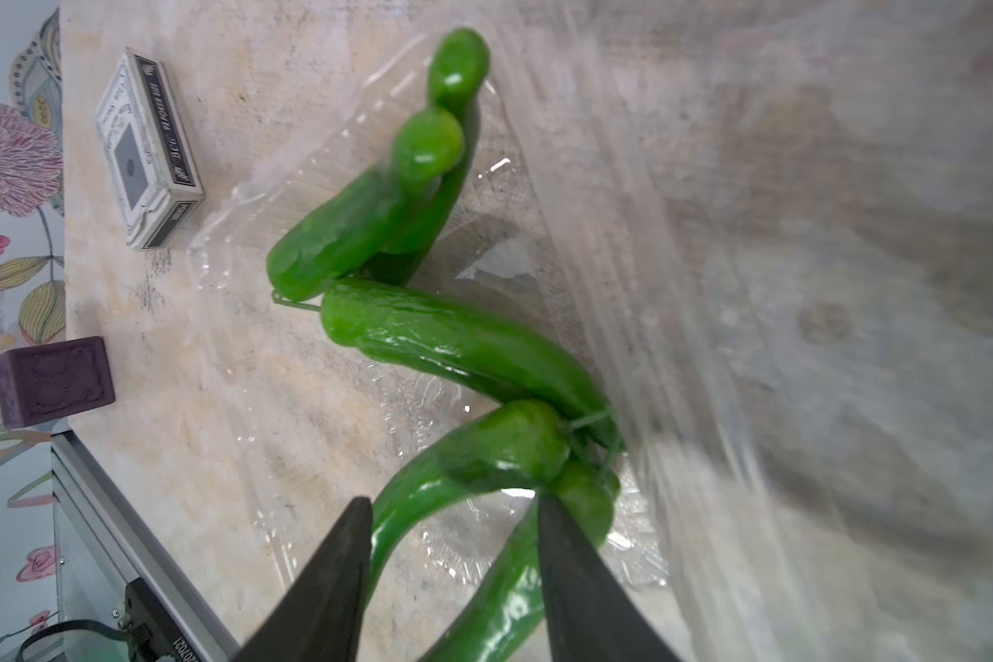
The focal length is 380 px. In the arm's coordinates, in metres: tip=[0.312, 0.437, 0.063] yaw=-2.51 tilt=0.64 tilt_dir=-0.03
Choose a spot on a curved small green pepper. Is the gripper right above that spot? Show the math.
Curved small green pepper: at (453, 466)
Where the gripper would land: (473, 505)
Offset right in the picture ≈ -0.006 m
Offset up in the picture ≈ 0.009 m
Picture right, in the arm's axes = (cos(yaw), sin(yaw)) = (cos(-2.51), sin(-2.51)) = (-0.807, -0.590)
Picture up, in the arm's axes = (-sin(yaw), cos(yaw)) = (0.590, -0.807)
Move = offset right × picture right + offset up × picture up = -0.006 × (-0.807, -0.590) + 0.009 × (0.590, -0.807) = (0.010, -0.004) m
New position = tip + move = (0.312, 0.437) + (0.010, -0.004) = (0.322, 0.433) m
Length of the move = √(0.010² + (-0.004)²) = 0.011 m
Lined up (within 0.02 m)? 0.011 < 0.02, so yes
